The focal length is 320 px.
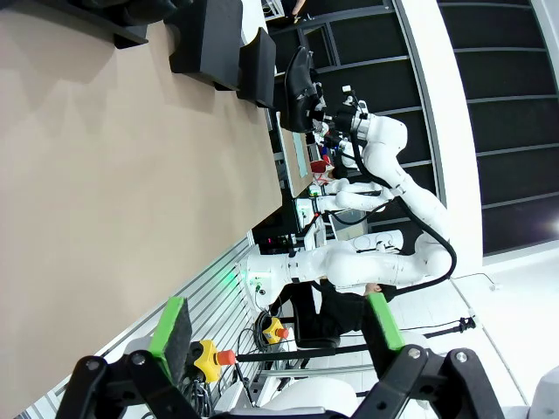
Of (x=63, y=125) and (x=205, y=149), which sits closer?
(x=63, y=125)

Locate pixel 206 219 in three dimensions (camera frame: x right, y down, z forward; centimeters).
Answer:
(-14.4, 1.1, 61.9)

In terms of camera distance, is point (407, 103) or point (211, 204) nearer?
point (211, 204)

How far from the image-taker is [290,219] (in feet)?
6.874

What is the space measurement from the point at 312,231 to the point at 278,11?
3.274m

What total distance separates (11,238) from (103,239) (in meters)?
0.131

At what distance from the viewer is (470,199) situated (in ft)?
12.112

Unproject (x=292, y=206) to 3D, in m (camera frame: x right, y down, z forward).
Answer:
(0.085, -0.051, 2.059)

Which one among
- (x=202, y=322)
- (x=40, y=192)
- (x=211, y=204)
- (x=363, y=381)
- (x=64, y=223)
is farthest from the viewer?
(x=363, y=381)

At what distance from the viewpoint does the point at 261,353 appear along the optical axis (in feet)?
2.592

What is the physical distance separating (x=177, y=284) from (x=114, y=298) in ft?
0.475

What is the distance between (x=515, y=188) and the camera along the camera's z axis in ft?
11.562

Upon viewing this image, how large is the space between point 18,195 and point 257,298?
93.8 cm

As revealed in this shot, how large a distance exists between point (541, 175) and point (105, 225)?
4993mm

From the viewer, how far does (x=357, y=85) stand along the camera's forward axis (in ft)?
13.869

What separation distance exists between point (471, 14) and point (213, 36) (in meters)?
4.586

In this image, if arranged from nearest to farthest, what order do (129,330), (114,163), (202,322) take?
(114,163) < (129,330) < (202,322)

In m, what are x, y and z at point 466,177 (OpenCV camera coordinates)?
(2.487, -0.485, 3.671)

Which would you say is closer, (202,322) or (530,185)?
(202,322)

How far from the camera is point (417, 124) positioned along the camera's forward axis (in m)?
4.054

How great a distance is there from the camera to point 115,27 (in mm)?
301

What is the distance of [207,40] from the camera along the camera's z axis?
0.547m

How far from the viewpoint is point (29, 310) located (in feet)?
0.713
